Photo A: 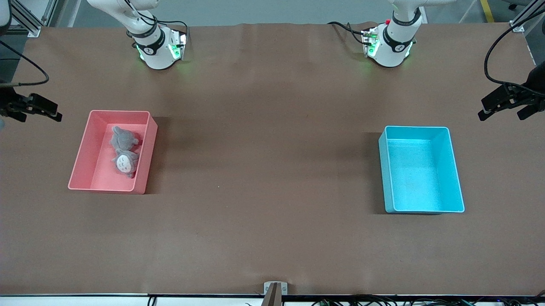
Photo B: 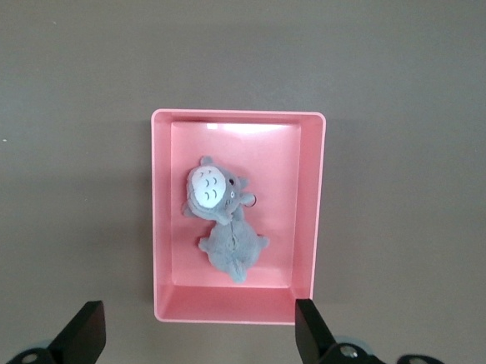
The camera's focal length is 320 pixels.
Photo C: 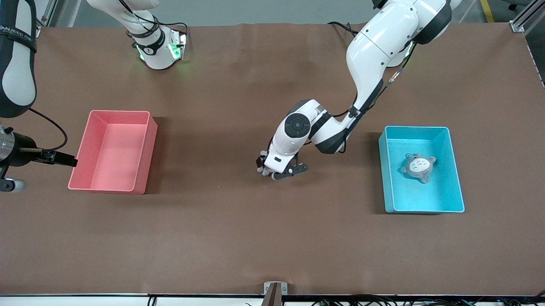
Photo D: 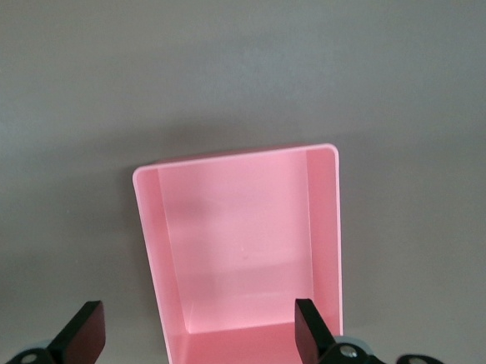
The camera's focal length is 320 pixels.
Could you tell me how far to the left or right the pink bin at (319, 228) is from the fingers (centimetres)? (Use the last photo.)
Right by 15.3 centimeters
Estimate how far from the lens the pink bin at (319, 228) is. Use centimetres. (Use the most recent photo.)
Approx. 45.8 centimeters
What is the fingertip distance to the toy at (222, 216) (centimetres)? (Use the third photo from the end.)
Approx. 33.4 centimeters
